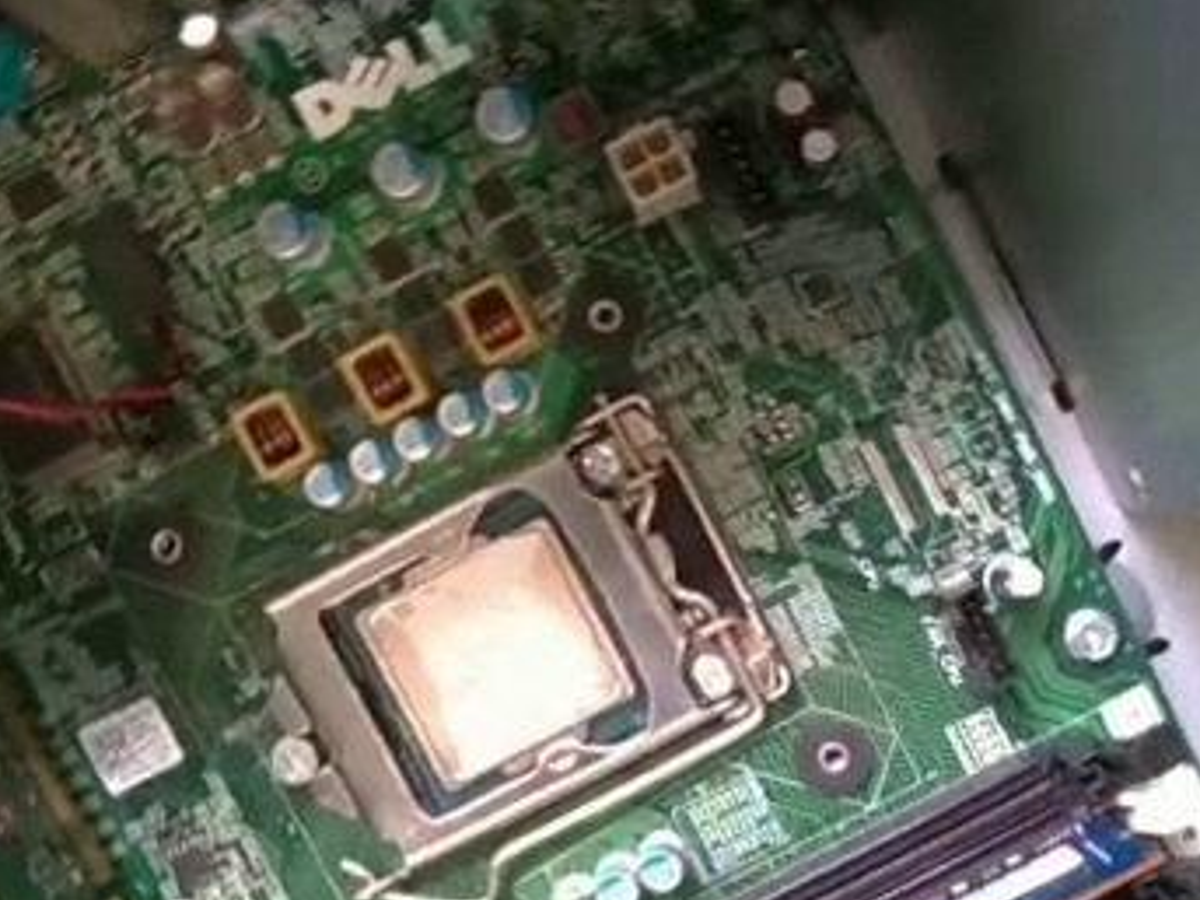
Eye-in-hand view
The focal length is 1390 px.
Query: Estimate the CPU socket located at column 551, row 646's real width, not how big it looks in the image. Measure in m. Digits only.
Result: 0.050
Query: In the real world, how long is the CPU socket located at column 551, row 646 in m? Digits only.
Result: 0.073
